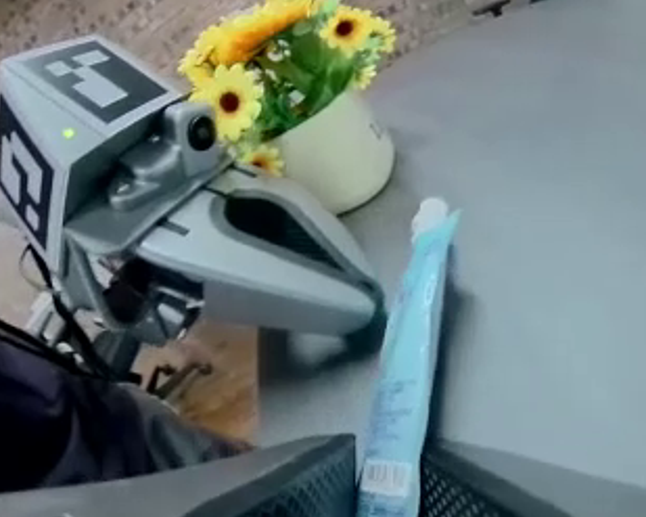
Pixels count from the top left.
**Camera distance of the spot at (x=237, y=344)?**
151.6 centimetres

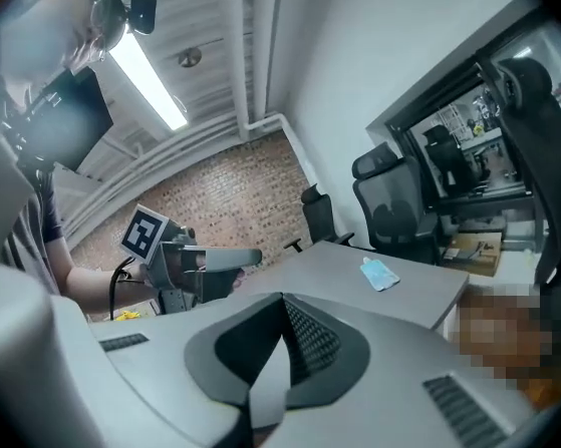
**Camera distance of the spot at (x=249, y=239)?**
217.6 centimetres

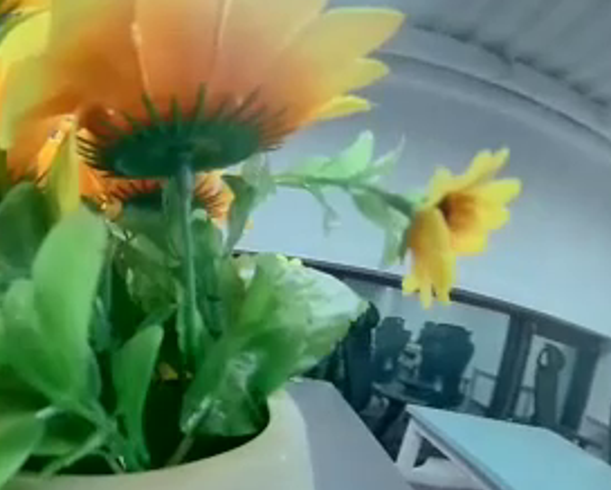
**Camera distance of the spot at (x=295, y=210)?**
238.1 centimetres

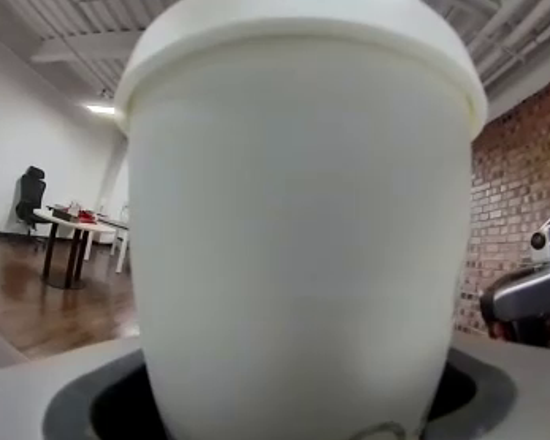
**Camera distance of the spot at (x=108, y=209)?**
472.6 centimetres

